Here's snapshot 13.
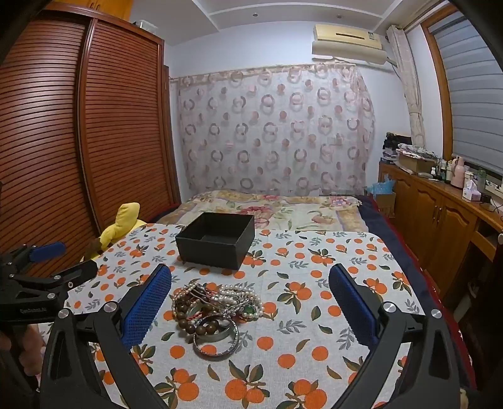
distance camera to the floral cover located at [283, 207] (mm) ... 1354
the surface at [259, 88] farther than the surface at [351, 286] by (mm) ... 1779
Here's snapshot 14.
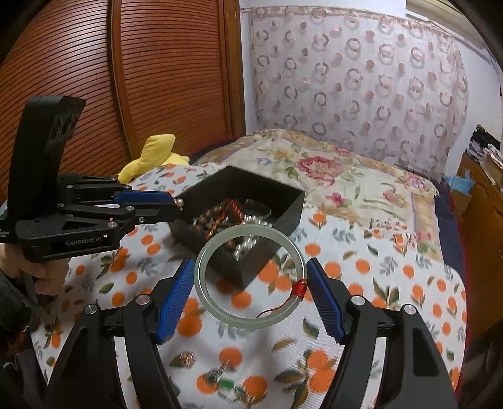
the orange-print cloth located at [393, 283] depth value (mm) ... 179
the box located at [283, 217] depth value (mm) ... 203
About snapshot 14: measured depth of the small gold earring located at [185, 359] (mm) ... 136
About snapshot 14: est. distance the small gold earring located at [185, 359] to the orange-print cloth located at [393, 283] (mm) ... 247
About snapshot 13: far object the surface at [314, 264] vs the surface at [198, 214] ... surface at [198, 214]
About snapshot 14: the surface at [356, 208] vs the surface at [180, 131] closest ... surface at [356, 208]
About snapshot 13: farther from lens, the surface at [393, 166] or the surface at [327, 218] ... surface at [393, 166]
